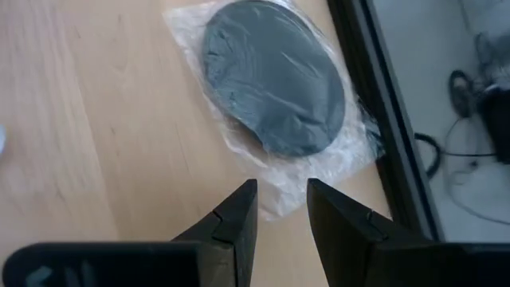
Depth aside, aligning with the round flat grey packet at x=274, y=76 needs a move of 0.0 inches to the left and 1.6 inches up.
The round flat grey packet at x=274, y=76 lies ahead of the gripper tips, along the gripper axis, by 2.1 inches.
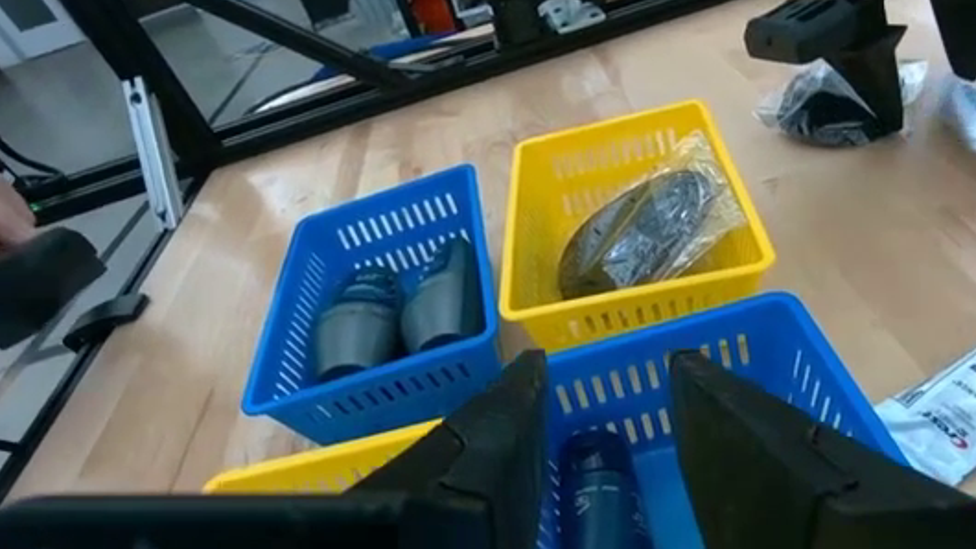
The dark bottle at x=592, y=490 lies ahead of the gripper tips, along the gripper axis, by 2.7 inches.
